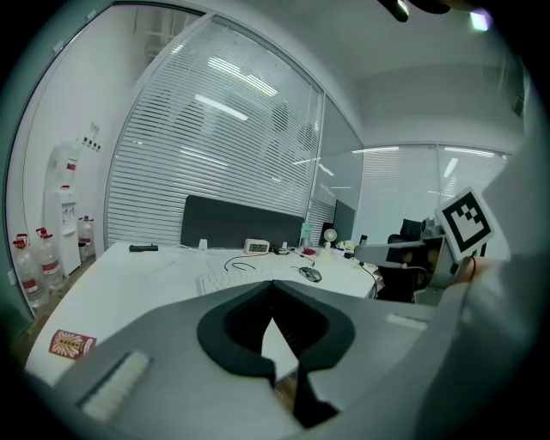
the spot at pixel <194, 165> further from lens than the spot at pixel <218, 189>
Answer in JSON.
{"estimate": false}

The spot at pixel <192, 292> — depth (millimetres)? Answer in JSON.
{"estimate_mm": 290}

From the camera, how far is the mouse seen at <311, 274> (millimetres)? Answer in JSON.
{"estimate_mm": 520}

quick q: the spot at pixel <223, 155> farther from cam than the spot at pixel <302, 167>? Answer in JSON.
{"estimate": false}

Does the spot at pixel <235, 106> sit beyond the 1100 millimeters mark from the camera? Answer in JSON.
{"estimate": false}

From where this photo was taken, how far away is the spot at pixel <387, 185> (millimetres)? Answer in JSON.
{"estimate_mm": 1593}

